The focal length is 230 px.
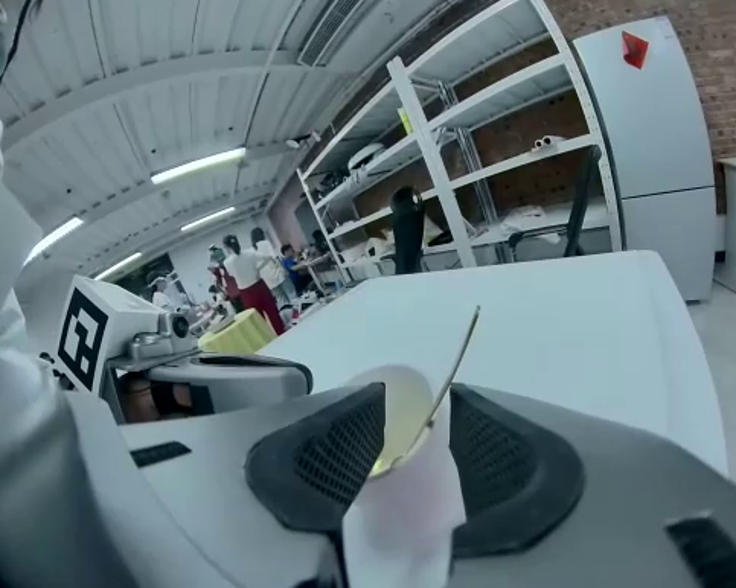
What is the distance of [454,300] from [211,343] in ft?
5.977

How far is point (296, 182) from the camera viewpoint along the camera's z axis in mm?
4167

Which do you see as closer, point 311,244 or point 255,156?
point 255,156

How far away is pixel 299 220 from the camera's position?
4.022m

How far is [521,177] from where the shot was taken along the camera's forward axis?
140.8 centimetres

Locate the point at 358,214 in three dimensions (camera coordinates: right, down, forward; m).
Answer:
(-0.161, -1.190, 3.327)

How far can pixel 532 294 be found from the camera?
0.297 m

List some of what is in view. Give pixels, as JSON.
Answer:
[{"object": "cup", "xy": [403, 526]}, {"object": "white fridge", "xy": [659, 145]}]

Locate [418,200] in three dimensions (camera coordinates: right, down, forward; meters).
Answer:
(0.312, -0.608, 1.375)

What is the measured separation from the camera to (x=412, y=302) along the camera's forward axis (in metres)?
0.499

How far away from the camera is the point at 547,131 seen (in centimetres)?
107.7

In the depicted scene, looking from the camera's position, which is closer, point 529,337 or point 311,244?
point 529,337

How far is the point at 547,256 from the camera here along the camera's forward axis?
1480 millimetres

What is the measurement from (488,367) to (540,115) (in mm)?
1917

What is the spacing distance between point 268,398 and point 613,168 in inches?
57.96

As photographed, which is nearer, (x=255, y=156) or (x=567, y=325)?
(x=567, y=325)

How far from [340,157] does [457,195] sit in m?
1.477

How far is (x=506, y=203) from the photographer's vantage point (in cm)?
162.4
